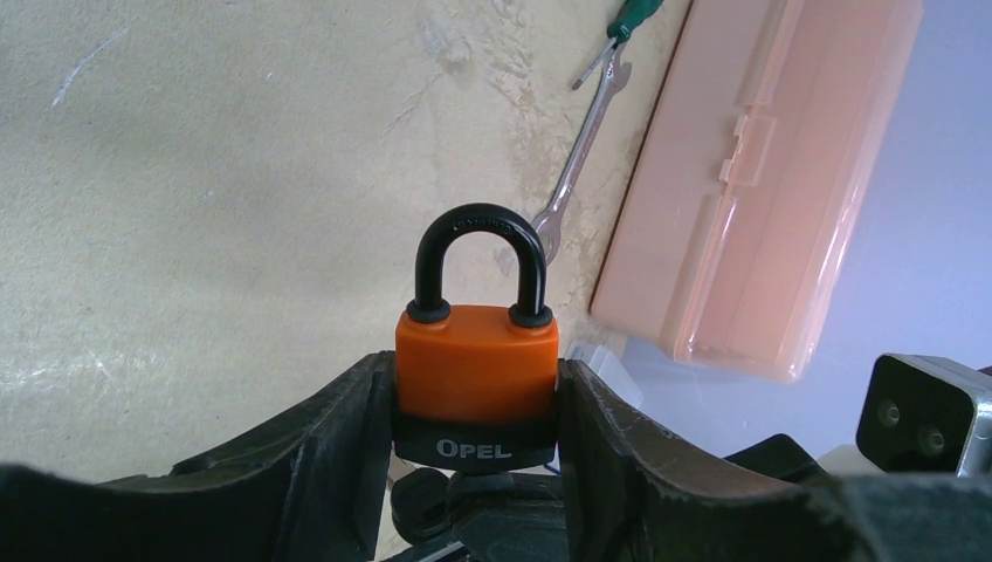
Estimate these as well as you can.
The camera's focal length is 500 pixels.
Q: If the robot must leave behind whichever item appears nearer the bottom of the photo, which of the shiny wrench near (618, 75) or the padlock near (476, 351) does it take?
A: the shiny wrench
Q: Which of the shiny wrench near (618, 75) or the padlock near (476, 351) survives longer if the picture is cropped upward from its bottom?
A: the shiny wrench
Q: Does reaching the padlock near (476, 351) with the camera take a longer move than reaching the shiny wrench near (618, 75)?
A: no
Q: Would it be incorrect to say the shiny wrench near (618, 75) sits farther from the lens than the padlock near (476, 351)?
A: no
